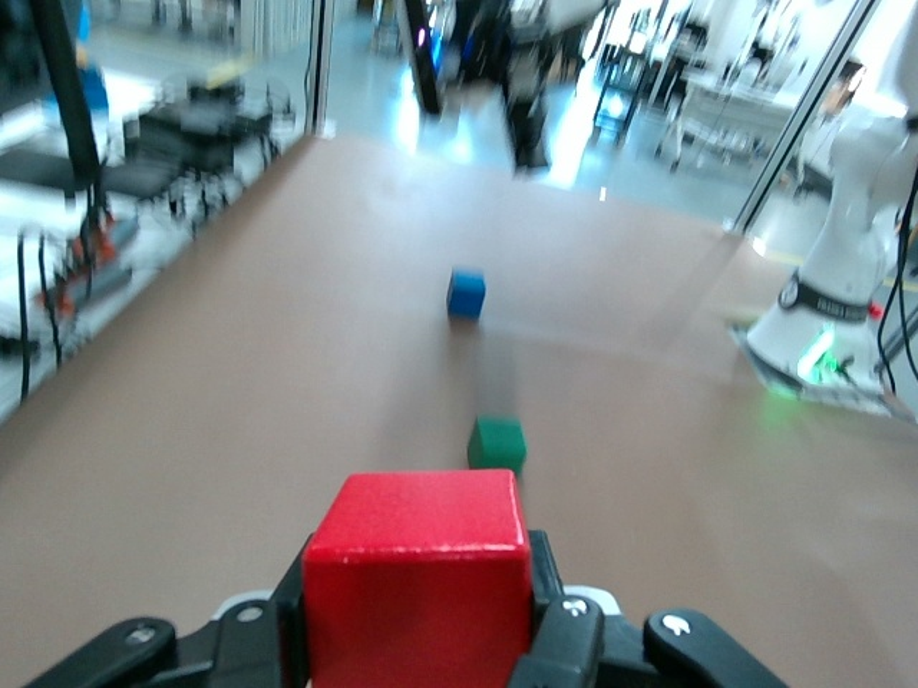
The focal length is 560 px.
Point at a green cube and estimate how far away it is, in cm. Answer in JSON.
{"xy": [498, 443], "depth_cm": 58.2}
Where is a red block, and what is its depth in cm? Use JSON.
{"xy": [416, 575], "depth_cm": 12.2}
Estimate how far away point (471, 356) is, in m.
0.780
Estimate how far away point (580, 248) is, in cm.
118.9
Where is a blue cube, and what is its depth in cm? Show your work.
Pixel: (465, 293)
Opposite edges: (462, 319), (470, 269)
Size in the image = √((470 − 462)² + (319 − 269)²) = 51 px
Physical size ≈ 7.6 cm
Depth = focal length × physical size ÷ size in the image = 560 × 7.6 ÷ 51 = 83.5 cm
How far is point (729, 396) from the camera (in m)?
0.845
